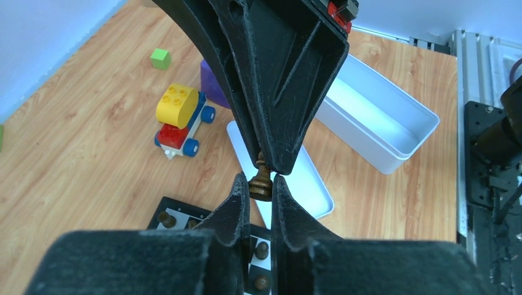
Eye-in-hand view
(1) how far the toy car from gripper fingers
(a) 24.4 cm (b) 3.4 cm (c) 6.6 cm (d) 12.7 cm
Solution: a
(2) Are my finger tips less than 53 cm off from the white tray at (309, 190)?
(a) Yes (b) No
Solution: a
